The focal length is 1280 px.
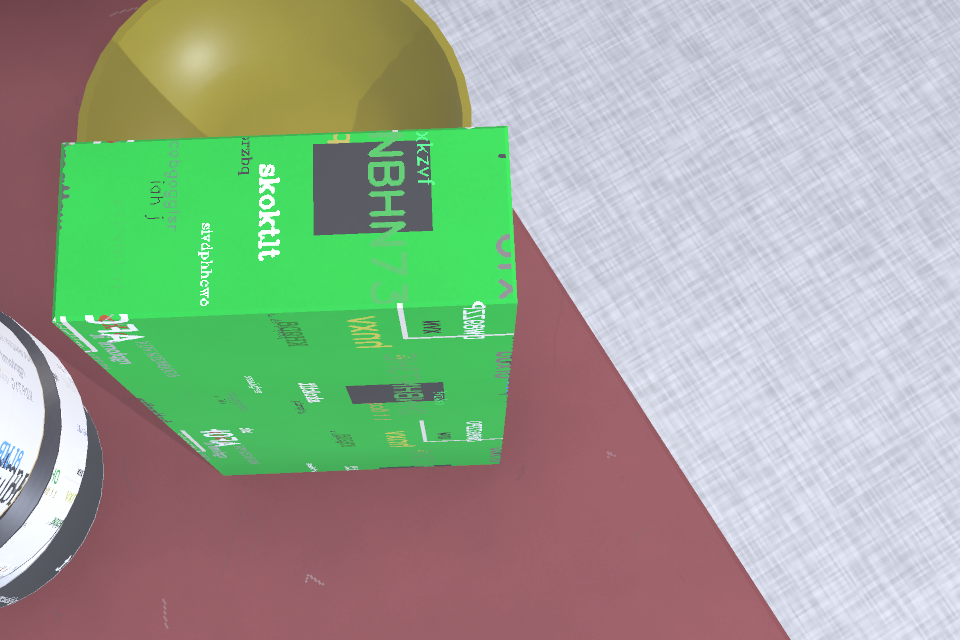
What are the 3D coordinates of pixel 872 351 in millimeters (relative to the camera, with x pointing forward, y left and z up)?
(1407, -432, -35)

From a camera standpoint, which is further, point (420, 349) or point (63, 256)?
point (420, 349)

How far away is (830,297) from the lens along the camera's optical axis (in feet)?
4.675

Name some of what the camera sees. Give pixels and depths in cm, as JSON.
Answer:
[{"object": "box", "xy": [299, 291], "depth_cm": 25.1}]

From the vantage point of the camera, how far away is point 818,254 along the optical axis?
1439mm

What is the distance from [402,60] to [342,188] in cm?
19.8

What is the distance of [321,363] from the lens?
28.9 cm

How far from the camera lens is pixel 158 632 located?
0.407 metres

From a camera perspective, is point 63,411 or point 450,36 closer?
point 63,411

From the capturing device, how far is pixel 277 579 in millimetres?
412

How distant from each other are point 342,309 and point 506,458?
0.601 feet

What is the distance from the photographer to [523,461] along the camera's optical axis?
423mm

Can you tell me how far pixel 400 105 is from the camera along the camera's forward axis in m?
0.448

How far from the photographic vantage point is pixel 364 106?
0.455 metres

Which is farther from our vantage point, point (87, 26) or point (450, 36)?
point (450, 36)

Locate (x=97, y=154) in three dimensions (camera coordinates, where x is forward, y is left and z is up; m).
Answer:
(0.259, 0.077, 0.034)

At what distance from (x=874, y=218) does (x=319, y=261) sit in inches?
51.02

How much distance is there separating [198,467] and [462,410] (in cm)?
12.2
